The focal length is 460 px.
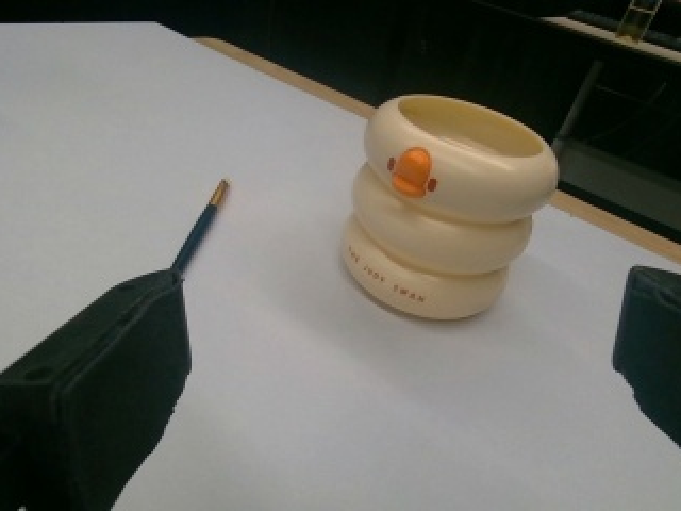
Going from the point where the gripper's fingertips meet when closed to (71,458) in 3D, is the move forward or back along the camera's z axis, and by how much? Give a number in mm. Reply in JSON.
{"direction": "back", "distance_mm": 56}

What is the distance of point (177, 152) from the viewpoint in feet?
1.19

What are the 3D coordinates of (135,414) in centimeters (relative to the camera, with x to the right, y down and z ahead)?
(-3.0, 2.3, 6.9)

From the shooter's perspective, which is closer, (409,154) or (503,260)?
(409,154)

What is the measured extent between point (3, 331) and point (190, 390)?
8.6 cm

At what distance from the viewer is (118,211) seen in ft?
0.94

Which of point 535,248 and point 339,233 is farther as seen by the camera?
point 535,248

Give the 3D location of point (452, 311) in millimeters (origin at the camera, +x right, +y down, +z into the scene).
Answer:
(61, 31, 249)

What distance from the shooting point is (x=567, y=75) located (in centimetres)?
164.8

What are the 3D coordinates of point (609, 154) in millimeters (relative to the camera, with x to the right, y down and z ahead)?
(960, -360, 1597)

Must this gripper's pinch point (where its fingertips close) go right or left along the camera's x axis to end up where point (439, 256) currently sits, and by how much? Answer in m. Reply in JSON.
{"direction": "right", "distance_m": 0.035}

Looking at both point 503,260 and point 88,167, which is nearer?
point 503,260

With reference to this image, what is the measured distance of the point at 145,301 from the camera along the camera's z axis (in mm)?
74

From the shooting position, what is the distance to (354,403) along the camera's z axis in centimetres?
20.9

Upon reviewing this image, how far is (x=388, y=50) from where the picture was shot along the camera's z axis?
1592mm

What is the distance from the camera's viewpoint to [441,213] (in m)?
0.22

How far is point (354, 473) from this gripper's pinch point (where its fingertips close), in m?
0.11

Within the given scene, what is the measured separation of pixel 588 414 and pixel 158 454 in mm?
201

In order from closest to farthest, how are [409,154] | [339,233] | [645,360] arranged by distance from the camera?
[645,360] → [409,154] → [339,233]

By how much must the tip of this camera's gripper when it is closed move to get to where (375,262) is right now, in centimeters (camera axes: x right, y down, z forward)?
(0.5, -0.3, 13.5)

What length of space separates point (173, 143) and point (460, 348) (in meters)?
0.27

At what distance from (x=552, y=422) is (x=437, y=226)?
4.36 inches

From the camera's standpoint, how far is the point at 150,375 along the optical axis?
7.3 centimetres

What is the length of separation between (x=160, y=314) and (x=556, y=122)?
1954 mm

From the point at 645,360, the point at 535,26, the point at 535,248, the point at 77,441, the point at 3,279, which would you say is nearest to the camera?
the point at 77,441

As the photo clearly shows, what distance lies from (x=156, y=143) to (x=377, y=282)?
0.747 ft

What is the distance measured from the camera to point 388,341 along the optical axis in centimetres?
24.3
